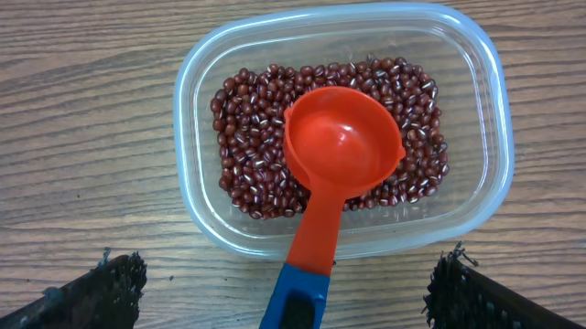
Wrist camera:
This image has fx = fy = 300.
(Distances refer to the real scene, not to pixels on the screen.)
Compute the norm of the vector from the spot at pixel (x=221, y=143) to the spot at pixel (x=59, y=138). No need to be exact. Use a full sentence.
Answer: Between the spot at pixel (x=221, y=143) and the spot at pixel (x=59, y=138), the distance is 13 centimeters.
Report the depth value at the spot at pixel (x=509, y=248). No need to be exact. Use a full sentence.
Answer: From where the picture was taken, the spot at pixel (x=509, y=248) is about 21 centimeters away.
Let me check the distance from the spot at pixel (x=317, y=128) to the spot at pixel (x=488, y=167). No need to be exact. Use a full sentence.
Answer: The segment joining the spot at pixel (x=317, y=128) and the spot at pixel (x=488, y=167) has a length of 9 centimeters.
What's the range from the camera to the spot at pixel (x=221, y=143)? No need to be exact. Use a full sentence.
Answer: Relative to the camera, the spot at pixel (x=221, y=143) sits at a depth of 17 centimeters.
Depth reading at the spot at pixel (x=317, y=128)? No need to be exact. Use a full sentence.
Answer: Measured from the camera, the spot at pixel (x=317, y=128) is 18 centimeters away.
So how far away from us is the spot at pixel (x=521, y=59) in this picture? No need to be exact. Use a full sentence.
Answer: The z-distance from the camera to the spot at pixel (x=521, y=59) is 22 centimeters.
